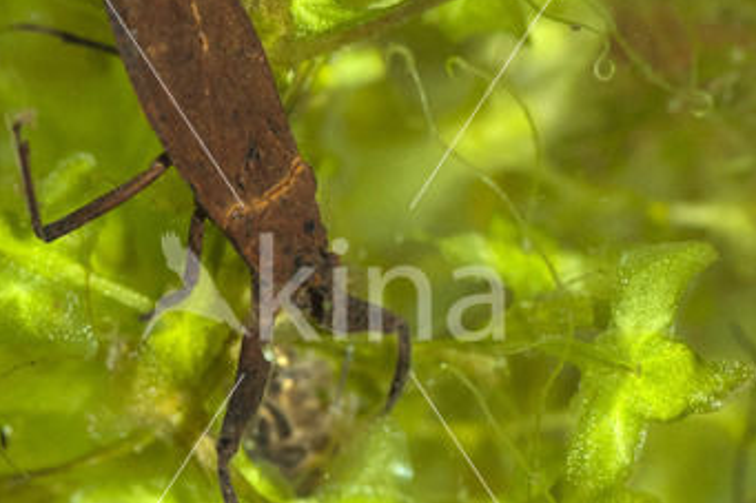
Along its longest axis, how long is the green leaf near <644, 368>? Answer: 0.011m
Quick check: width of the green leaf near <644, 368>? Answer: 0.006m
